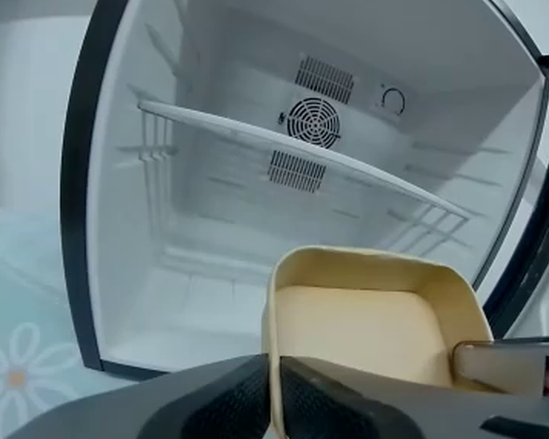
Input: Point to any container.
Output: x=365, y=329
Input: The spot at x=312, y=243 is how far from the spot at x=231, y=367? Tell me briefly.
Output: Close to 12.9 inches.
